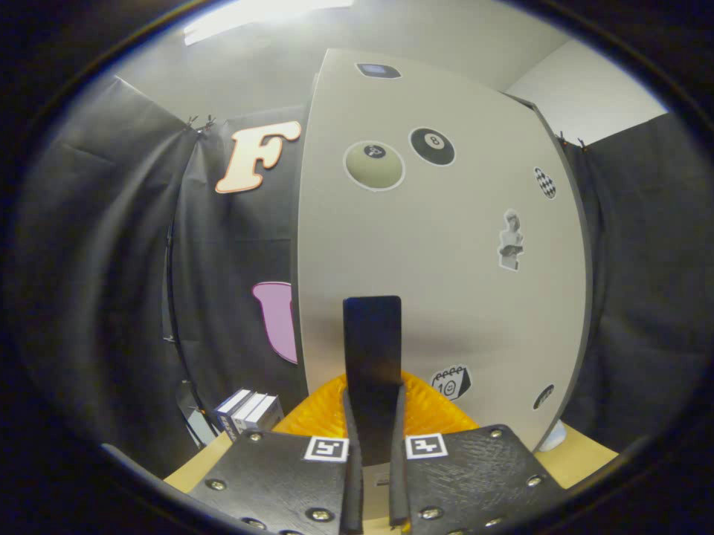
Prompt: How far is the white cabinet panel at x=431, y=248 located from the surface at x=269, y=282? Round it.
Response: 23 in

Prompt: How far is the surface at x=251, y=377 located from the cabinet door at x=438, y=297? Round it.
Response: 28 in

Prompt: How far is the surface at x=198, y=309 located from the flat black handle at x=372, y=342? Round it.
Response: 29 in

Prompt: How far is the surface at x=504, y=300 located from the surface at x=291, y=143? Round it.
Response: 32 in

